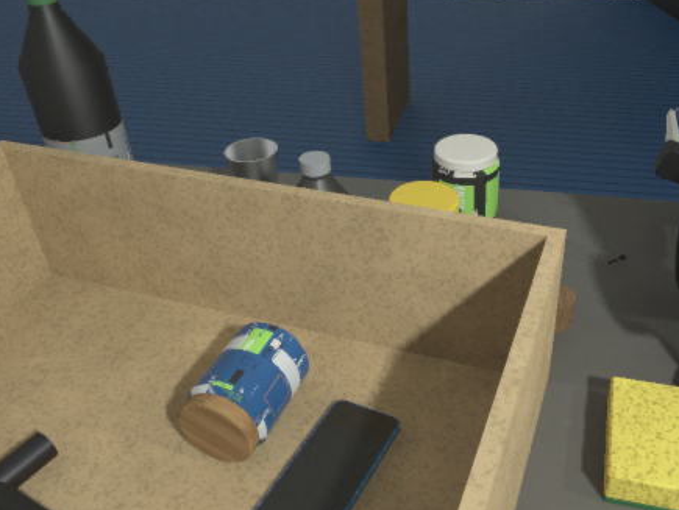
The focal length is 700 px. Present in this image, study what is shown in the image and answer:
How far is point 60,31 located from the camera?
77.1 cm

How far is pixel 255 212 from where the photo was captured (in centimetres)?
68.7

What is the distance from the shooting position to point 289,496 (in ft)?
1.89

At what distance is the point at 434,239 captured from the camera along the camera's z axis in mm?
617

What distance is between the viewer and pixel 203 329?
0.77m

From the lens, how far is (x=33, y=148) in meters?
0.77

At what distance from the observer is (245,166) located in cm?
92.0

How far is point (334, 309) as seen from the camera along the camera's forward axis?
71.8 cm

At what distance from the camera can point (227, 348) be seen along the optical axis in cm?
63.8
